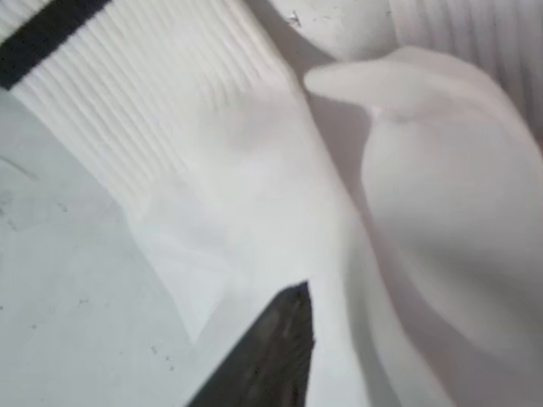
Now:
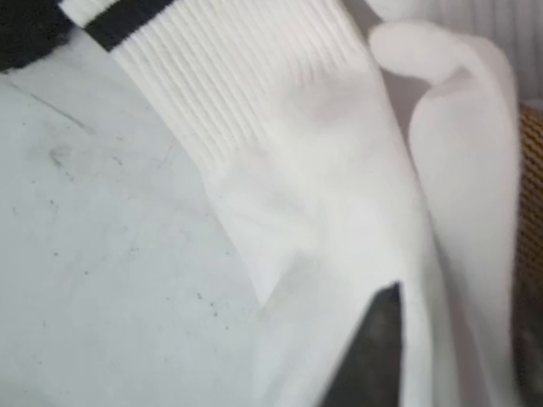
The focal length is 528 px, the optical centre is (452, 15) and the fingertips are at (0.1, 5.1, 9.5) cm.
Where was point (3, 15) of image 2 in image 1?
out of view
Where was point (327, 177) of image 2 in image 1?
[251, 205]
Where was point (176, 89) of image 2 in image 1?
[87, 124]
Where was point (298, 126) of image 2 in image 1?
[216, 154]
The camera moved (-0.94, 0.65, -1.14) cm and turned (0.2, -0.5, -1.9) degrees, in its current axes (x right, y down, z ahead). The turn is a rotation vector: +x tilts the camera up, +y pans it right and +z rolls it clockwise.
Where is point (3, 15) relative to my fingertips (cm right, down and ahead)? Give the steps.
Match in image 1: out of view, so can't triangulate
Estimated depth ≈ 16.0 cm
Right of the camera = (x − centre x) × depth / focal length = (3 − 452) × 16.0 / 528 = -13.6 cm
Down from the camera = (y − centre y) × depth / focal length = (15 − 15) × 16.0 / 528 = 0.0 cm
From the fingertips = (right, down, depth) − fingertips = (-13.6, 0.0, 16.0) − (0.1, 5.1, 9.5) = (-13.7, -5.1, 6.5) cm
Between the fingers? no
